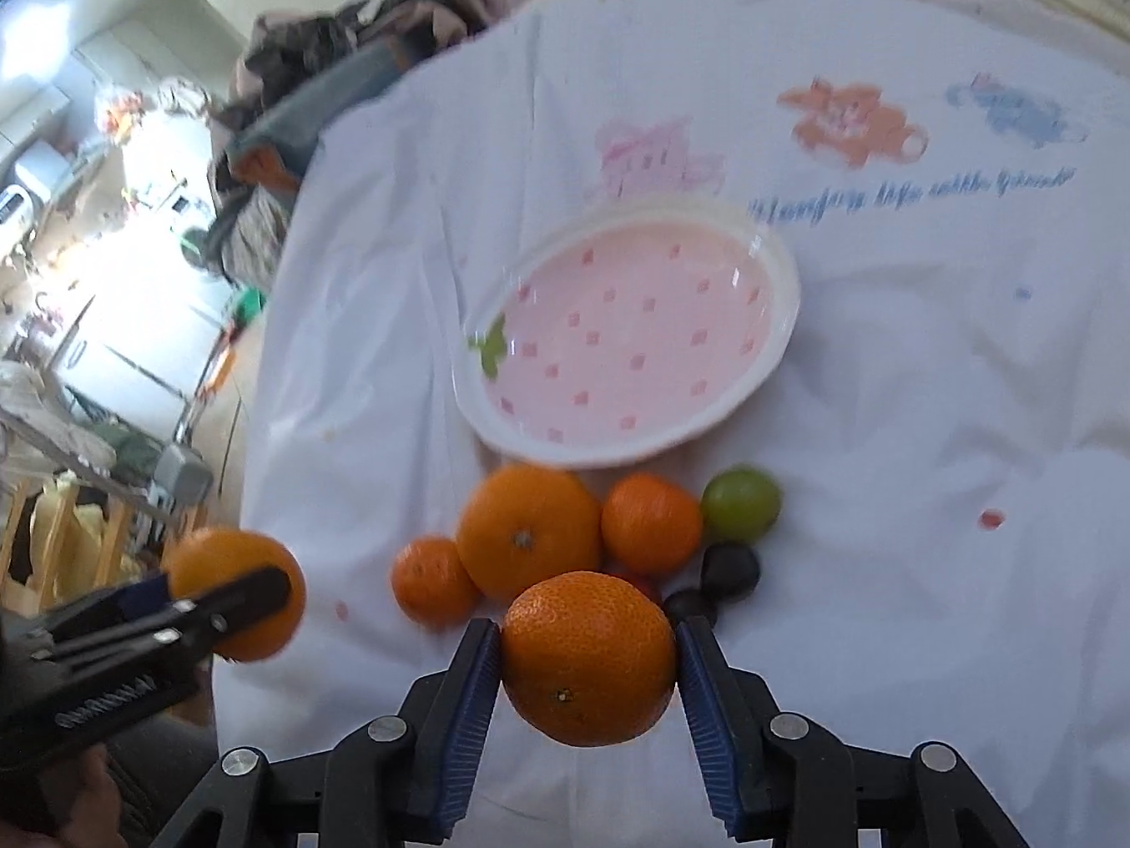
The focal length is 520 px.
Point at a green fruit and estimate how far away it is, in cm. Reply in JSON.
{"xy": [740, 502], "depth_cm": 19.6}
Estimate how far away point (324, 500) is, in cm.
29.8
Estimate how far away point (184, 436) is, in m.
1.82
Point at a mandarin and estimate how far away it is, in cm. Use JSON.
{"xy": [584, 681], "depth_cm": 10.5}
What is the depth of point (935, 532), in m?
0.17
